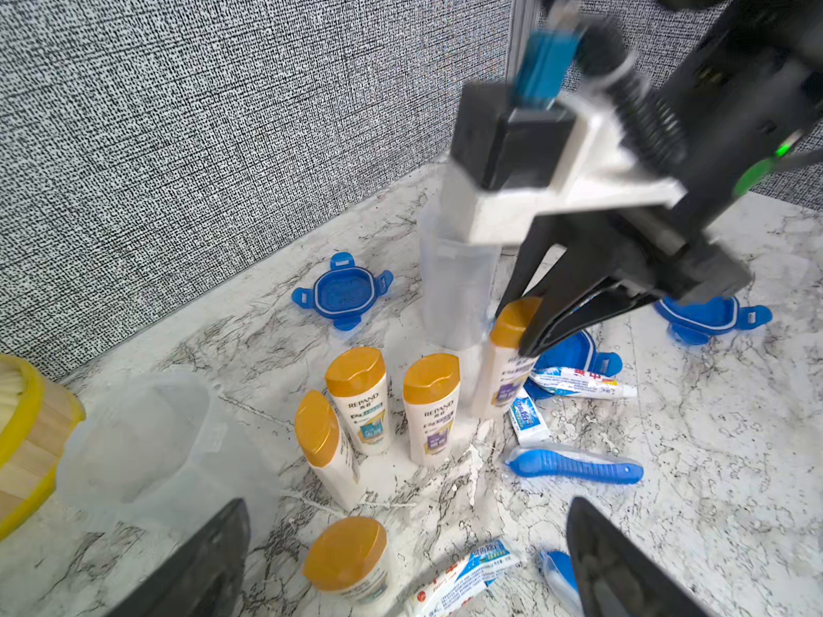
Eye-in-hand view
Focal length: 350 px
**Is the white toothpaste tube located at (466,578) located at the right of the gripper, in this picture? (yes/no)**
yes

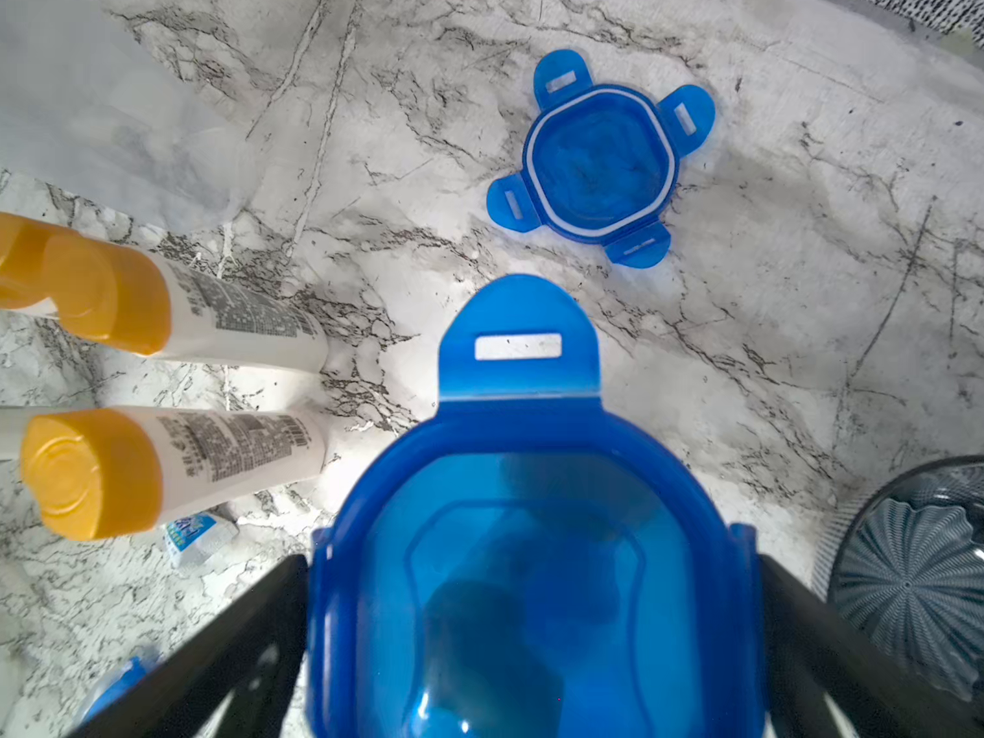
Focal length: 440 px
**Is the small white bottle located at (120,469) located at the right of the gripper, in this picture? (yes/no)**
no

